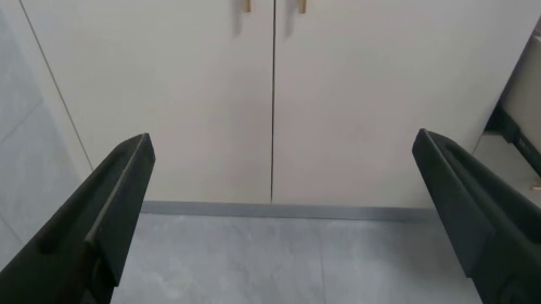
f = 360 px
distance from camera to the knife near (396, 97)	not in frame
